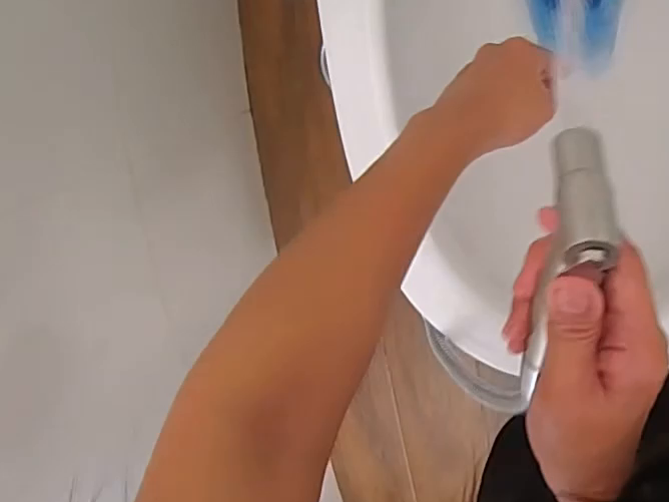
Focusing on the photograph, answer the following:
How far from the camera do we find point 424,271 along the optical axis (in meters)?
0.48

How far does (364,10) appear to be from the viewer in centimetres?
42.3

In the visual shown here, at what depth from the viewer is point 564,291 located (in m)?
0.21

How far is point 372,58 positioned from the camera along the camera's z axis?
1.422ft

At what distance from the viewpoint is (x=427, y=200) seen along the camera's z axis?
0.32 m

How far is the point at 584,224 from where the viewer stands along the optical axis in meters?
0.20

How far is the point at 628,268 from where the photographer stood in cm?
21.7

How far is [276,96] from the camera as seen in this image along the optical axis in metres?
0.87

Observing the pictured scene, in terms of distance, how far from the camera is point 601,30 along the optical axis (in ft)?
1.69
